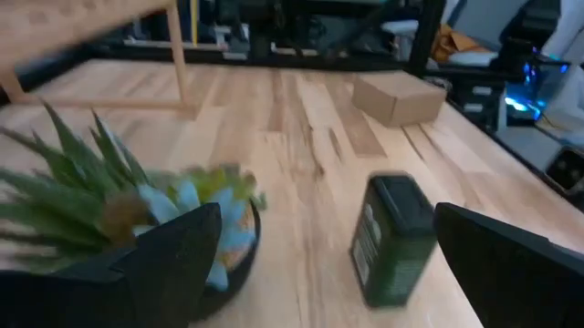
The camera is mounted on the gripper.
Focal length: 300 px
### To reach the potted green plant, what x, y, z offset in inches should be added to the fingertip position? Axes are the camera's: x right, y down, z forward.
[-3.6, -0.1, 1.0]

